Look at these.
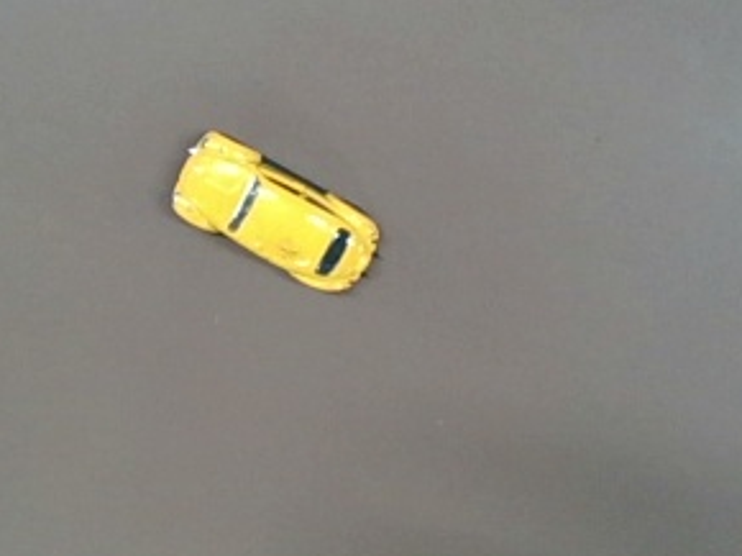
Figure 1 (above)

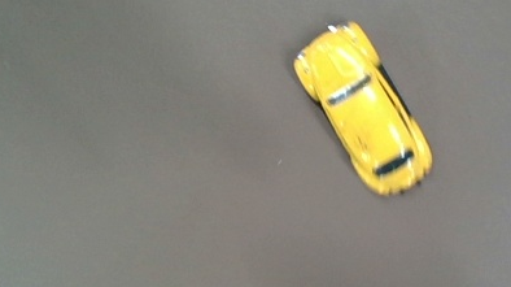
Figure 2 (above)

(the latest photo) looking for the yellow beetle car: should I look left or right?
Right.
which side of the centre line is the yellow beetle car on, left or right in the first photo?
Left.
